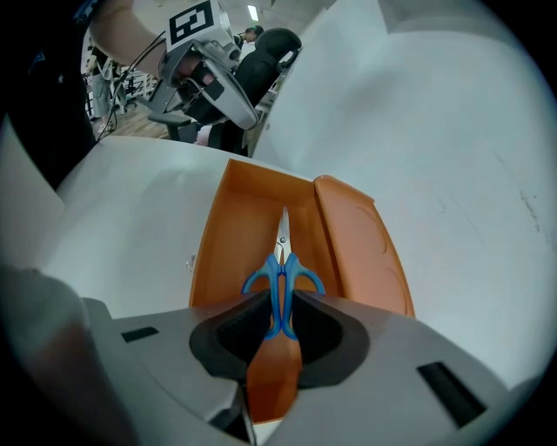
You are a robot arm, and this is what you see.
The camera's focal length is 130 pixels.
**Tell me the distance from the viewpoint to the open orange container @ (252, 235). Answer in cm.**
17.2 centimetres.

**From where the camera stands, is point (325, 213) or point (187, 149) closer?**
Point (325, 213).

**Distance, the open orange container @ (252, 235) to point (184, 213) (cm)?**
9.9 centimetres.

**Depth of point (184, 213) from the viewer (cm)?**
15.7 centimetres.

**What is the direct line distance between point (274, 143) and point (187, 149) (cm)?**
41.6 centimetres.

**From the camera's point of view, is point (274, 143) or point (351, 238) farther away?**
Point (274, 143).

